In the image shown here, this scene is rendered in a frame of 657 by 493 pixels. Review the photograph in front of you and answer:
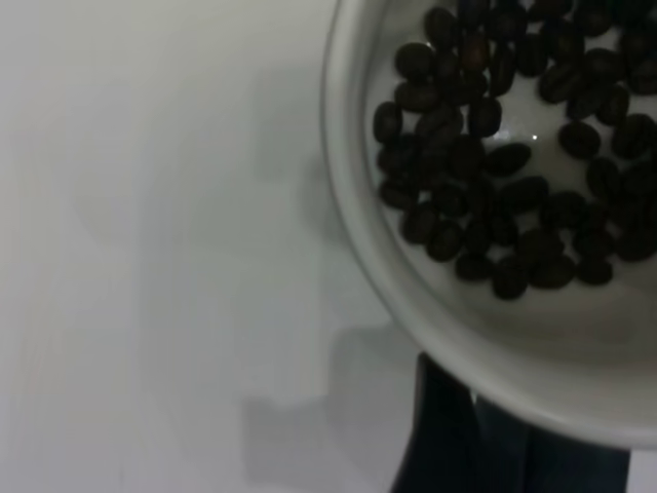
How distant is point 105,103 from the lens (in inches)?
7.40

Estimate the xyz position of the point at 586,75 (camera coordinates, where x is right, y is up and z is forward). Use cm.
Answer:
(6.6, 4.7, 16.6)

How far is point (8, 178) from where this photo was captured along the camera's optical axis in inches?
7.69

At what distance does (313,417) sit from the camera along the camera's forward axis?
7.30 inches

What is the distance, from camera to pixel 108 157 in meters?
0.19

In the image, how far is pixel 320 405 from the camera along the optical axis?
0.18 metres

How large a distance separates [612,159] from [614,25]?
0.04 metres

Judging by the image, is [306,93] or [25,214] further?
[25,214]

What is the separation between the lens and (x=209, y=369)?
0.620 ft

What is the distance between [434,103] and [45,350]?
14.2 cm

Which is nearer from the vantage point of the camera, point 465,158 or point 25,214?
point 465,158

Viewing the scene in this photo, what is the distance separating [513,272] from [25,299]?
0.489 feet

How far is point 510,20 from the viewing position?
0.17 metres

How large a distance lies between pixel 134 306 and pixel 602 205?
0.14 m

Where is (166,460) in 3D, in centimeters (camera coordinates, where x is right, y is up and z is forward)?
(-5.3, -6.5, 19.9)

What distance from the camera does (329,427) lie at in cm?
18.5

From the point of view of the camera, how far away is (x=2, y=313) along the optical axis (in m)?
0.20

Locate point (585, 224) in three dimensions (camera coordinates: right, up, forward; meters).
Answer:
(0.068, 0.008, 0.171)

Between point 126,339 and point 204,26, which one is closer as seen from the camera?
point 204,26

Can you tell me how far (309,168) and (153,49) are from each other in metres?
0.06
